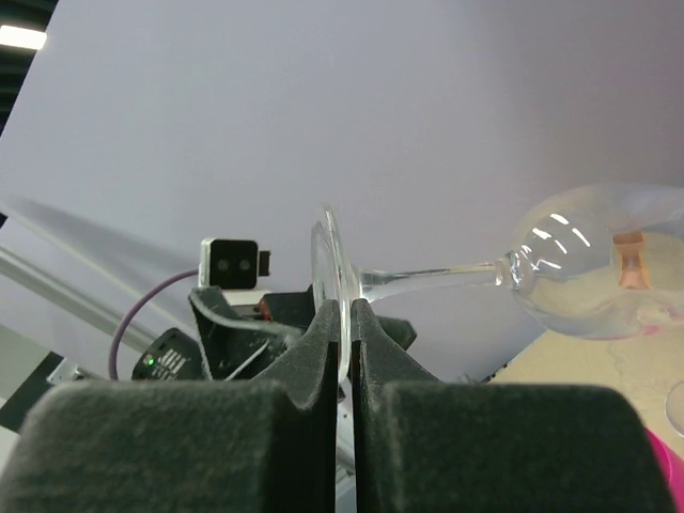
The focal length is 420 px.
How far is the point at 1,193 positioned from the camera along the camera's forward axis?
730 mm

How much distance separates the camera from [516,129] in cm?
63.6

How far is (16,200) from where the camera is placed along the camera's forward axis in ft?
2.411

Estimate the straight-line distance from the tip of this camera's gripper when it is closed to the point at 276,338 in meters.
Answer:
0.091

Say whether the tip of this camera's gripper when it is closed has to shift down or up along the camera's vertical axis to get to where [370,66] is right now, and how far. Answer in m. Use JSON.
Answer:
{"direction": "up", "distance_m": 0.297}

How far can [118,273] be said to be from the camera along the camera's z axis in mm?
800

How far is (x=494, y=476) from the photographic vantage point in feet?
0.100

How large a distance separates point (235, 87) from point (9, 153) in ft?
1.356

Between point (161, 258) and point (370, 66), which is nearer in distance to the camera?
point (370, 66)

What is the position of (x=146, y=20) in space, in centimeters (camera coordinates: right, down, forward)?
(-28.6, -34.2, 58.7)

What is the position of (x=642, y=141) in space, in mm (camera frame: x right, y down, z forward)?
(457, -188, 645)

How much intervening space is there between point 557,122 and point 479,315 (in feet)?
1.151

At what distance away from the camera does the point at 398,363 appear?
0.289 ft

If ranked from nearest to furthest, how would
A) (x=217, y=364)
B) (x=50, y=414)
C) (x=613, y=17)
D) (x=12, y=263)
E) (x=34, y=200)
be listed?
1. (x=50, y=414)
2. (x=217, y=364)
3. (x=613, y=17)
4. (x=12, y=263)
5. (x=34, y=200)

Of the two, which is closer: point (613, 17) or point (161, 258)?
point (613, 17)

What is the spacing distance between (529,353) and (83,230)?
840 millimetres

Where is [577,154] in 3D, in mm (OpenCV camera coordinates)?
(358, -169, 651)

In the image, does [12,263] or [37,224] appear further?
[37,224]

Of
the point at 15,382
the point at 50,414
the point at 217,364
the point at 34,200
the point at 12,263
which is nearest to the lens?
the point at 50,414

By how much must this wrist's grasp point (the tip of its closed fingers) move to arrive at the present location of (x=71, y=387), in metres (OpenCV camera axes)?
(-0.023, -0.005, -0.114)

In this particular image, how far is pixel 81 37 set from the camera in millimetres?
604

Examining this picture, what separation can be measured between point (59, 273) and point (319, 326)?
34.92 inches

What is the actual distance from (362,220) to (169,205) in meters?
0.337

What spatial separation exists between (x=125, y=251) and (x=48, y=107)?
262mm

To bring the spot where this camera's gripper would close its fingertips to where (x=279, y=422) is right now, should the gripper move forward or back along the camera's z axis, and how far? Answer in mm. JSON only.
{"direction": "back", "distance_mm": 112}

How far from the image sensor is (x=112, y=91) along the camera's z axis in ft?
2.093

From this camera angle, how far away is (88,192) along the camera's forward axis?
0.723 metres
